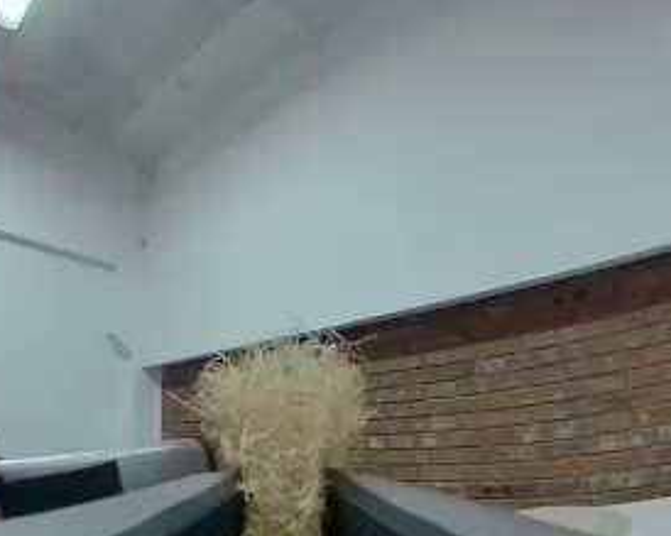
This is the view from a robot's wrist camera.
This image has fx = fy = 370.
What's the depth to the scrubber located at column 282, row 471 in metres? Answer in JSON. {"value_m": 0.09}
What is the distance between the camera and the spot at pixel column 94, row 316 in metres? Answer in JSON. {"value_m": 2.19}
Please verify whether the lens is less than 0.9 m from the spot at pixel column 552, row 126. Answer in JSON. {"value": false}
